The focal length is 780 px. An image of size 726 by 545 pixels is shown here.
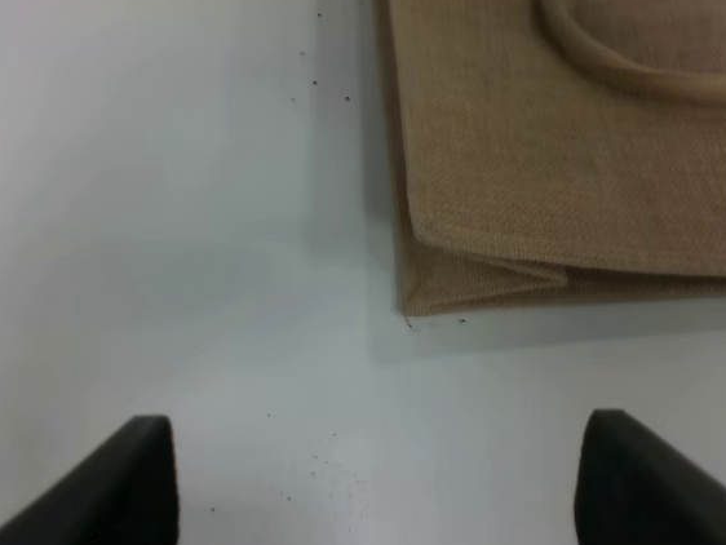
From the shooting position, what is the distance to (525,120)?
41.6cm

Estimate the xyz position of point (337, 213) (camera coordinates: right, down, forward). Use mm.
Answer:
(-14, -33, 434)

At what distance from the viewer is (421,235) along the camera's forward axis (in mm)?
342

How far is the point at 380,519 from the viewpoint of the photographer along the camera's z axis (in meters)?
0.348

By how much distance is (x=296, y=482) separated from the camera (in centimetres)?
35.6

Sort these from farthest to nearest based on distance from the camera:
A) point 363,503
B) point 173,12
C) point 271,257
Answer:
point 173,12 → point 271,257 → point 363,503

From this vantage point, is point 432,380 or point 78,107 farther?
point 78,107

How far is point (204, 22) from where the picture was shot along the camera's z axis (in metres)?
0.512

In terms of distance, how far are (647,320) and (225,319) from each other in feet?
0.701

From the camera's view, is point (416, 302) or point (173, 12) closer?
point (416, 302)

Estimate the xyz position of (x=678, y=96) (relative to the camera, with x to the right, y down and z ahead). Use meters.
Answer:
(0.174, -0.097, 0.440)

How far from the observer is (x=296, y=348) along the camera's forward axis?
15.40 inches

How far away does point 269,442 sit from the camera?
365 millimetres

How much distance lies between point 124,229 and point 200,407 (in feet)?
0.377

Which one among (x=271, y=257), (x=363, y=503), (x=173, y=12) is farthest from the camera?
(x=173, y=12)

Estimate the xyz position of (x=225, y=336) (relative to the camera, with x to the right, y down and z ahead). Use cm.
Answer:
(-6.9, 3.2, 39.4)

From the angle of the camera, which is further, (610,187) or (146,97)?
(146,97)

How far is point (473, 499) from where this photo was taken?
0.353m

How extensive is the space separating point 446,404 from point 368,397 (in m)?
0.037

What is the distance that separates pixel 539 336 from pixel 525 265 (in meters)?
0.048

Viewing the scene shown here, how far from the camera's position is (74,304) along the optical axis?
40.2cm

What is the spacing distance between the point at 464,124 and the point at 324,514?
20.0 centimetres

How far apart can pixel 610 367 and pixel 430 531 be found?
0.121 metres
